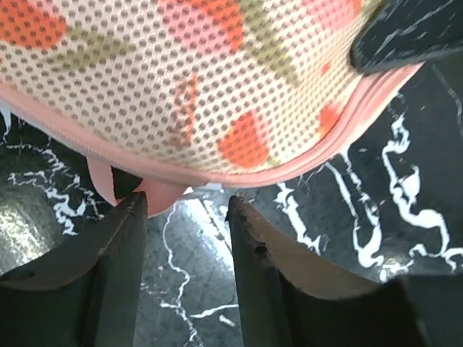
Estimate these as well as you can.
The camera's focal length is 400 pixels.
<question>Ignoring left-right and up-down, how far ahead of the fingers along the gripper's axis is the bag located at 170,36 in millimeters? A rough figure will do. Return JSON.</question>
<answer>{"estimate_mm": 23}</answer>
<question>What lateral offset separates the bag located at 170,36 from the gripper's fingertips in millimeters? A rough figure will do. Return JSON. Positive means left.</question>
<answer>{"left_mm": 5}</answer>
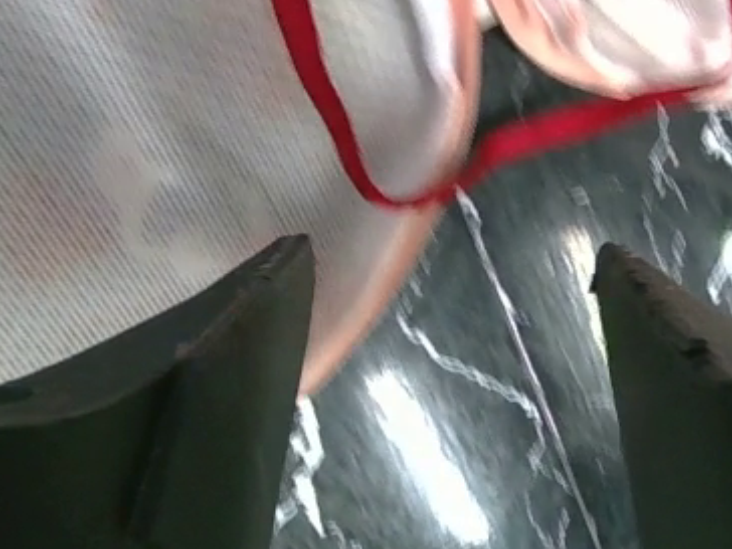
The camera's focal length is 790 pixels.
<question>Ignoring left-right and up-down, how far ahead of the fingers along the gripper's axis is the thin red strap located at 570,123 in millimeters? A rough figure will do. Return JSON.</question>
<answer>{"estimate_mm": 46}</answer>
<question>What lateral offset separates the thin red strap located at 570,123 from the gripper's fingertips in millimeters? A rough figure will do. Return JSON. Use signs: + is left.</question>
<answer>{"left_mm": -26}</answer>
